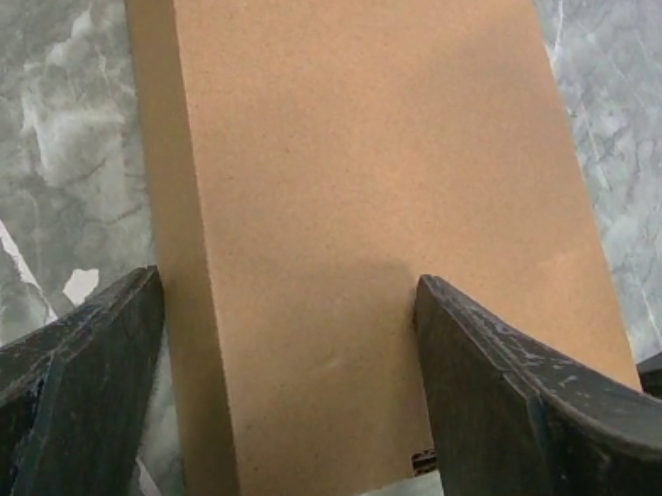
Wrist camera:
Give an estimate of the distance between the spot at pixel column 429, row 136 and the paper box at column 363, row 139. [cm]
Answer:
Roughly 2.2 cm in a straight line.
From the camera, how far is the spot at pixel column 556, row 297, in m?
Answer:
Around 0.184 m.
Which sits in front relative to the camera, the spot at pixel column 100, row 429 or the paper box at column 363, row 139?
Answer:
Pretty sure it's the spot at pixel column 100, row 429.
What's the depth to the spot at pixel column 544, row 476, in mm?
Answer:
The spot at pixel column 544, row 476 sits about 82 mm away.
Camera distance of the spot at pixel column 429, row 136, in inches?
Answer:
It's about 6.8 in away.
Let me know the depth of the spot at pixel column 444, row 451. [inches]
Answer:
5.2 in.
